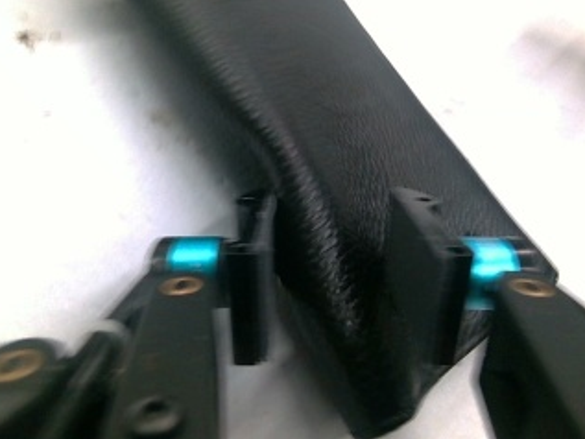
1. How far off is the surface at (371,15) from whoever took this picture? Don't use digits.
Twenty-two centimetres.
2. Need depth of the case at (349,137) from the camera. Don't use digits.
Twelve centimetres.
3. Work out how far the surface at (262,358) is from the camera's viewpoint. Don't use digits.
Eight centimetres.
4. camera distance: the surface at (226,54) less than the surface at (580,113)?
Yep.
